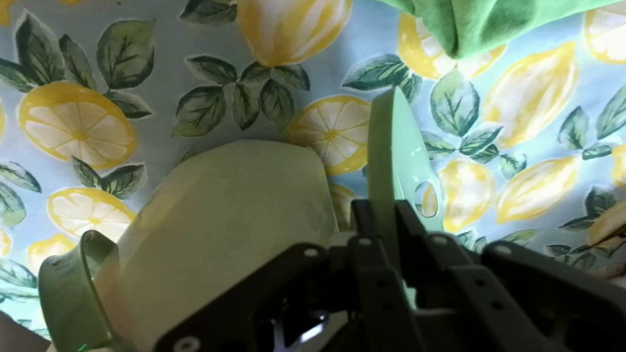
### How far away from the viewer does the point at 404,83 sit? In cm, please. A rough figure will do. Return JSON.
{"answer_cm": 28}

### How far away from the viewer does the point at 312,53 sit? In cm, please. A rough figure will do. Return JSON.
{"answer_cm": 26}

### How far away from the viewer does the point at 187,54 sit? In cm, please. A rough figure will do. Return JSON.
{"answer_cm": 26}

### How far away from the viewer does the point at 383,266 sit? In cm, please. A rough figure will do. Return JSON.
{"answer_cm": 11}

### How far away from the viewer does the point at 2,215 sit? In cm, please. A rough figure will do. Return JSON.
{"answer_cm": 35}

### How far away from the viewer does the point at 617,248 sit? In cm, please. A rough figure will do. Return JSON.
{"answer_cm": 41}

